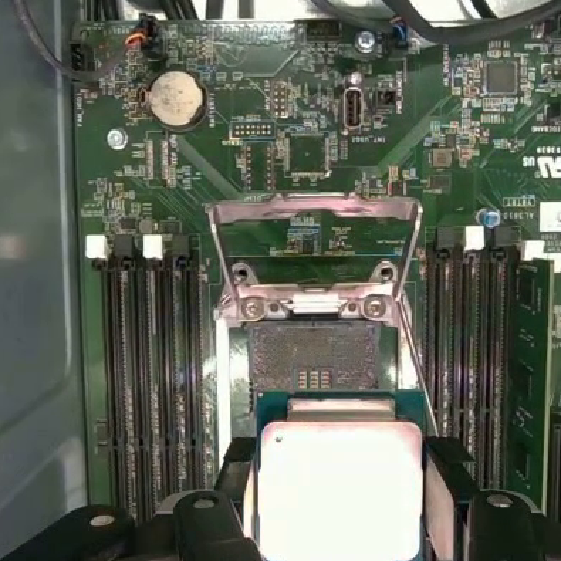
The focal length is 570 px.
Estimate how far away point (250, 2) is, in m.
0.23
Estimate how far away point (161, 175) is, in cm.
21.9
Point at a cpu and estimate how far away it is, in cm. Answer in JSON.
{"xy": [338, 492], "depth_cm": 14.4}
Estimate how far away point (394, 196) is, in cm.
22.0
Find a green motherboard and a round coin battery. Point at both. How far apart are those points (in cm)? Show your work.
Green motherboard: pixel (281, 138), depth ≈ 21.8 cm
Round coin battery: pixel (172, 100), depth ≈ 21.1 cm
Difference across the image ≈ 4.3 cm
Depth difference = 21.8 − 21.1 = 0.7 cm
Distance = √(difference across the image² + depth difference²) = √(4.3² + 0.7²) = 4.4 cm
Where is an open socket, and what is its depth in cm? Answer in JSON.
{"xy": [311, 357], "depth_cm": 21.8}
